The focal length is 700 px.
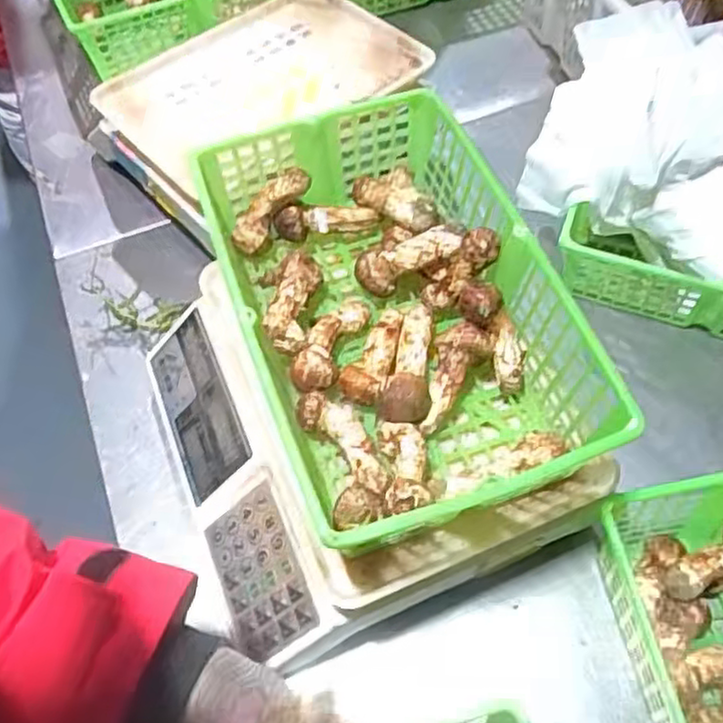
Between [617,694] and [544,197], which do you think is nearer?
[617,694]

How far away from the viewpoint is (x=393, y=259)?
0.575 metres

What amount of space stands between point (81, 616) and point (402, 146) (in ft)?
1.501

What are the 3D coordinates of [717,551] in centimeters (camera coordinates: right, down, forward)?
(27.9, 14.9, 54.9)

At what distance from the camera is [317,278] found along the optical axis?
22.76 inches

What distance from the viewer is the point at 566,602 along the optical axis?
594mm

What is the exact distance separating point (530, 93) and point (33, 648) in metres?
0.948

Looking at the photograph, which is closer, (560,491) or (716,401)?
(560,491)

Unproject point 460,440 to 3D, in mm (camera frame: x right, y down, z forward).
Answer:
(77, 61, 546)

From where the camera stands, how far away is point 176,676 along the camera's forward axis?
383 millimetres

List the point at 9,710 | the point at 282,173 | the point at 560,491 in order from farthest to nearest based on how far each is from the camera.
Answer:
the point at 282,173 → the point at 560,491 → the point at 9,710

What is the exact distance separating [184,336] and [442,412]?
0.881 ft

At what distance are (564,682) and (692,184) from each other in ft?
1.597

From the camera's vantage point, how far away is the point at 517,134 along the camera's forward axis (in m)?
1.003

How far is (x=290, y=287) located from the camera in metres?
0.559

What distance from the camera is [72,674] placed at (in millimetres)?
346

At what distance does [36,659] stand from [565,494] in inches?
14.29

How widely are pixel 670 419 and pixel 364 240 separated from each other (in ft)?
1.151

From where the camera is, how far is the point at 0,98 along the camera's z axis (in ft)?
4.710

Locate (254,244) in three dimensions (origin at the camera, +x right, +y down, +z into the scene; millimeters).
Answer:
(-93, -101, 607)

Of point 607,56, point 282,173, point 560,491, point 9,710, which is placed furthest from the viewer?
point 607,56

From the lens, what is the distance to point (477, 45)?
42.45 inches
